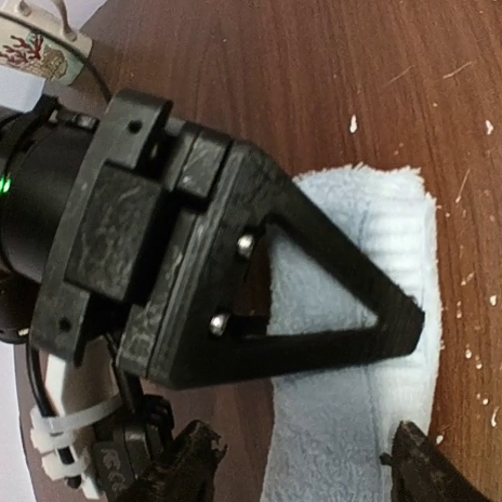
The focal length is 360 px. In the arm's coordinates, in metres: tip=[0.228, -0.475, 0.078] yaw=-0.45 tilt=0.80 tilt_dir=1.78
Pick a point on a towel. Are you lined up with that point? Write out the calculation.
Towel: at (339, 418)
Spot straight below the gripper: (344, 419)
Offset right in the image ≈ -0.002 m
Offset up in the image ≈ 0.000 m
Image right, in the arm's axes = (cos(yaw), sin(yaw)) = (cos(-0.45), sin(-0.45)) = (0.900, -0.435)
Image up, in the arm's axes = (-sin(yaw), cos(yaw)) = (0.435, 0.900)
Move = offset right * image right + offset up * image up = -0.002 * (0.900, -0.435) + 0.000 * (0.435, 0.900) = (-0.002, 0.001) m
New position = tip + move = (0.228, -0.475) + (-0.002, 0.001) = (0.226, -0.474) m
Distance to move = sqrt((-0.002)^2 + 0.001^2) = 0.002 m
Lined up (within 0.02 m)? 0.002 < 0.02, so yes
